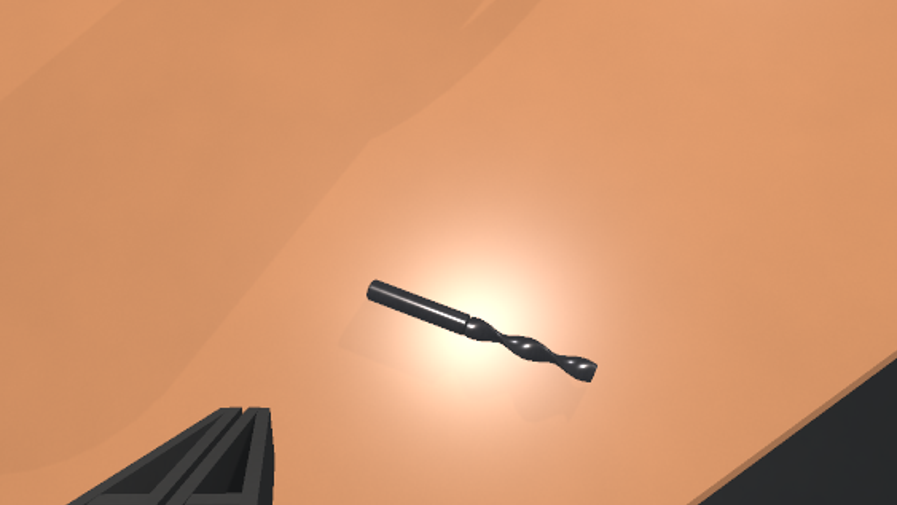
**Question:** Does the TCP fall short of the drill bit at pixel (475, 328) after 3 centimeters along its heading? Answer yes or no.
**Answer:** yes

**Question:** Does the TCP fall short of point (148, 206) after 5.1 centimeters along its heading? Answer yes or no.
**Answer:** yes

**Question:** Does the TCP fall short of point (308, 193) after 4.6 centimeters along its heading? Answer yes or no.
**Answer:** yes

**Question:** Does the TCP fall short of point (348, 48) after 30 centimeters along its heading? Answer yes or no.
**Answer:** no

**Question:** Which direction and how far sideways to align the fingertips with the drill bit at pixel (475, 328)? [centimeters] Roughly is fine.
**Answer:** 4 centimeters right, more or less.

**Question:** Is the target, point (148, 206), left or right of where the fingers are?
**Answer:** Confirmed: left.

